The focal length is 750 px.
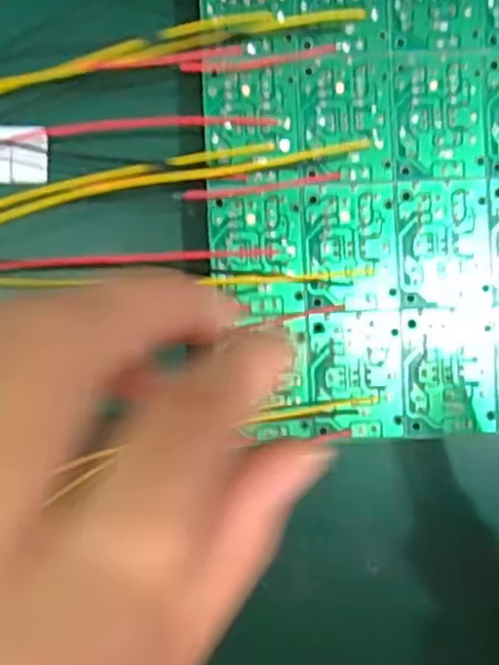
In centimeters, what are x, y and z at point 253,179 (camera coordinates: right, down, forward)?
(0.1, -4.1, 20.2)

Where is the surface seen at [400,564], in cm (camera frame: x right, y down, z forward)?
(4.4, 6.7, 22.1)

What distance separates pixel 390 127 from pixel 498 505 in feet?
0.367

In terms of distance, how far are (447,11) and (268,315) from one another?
0.316ft

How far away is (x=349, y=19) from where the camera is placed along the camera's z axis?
8.02 inches

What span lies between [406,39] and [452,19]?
0.045 feet

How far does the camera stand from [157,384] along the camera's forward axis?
0.415 ft

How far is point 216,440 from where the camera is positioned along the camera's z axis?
0.417 ft

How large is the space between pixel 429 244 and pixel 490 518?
82 mm

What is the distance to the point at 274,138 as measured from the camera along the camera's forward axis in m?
0.203

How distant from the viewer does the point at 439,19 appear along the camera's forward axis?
0.205 m

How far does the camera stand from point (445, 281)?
20.7 cm

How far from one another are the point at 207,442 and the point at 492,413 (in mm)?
111

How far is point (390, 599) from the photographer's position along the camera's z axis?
0.222m

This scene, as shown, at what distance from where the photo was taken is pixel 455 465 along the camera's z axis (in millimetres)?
219

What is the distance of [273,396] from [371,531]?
0.169 feet

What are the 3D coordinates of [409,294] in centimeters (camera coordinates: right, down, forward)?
(4.4, -1.0, 20.6)

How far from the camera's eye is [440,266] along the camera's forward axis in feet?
0.679
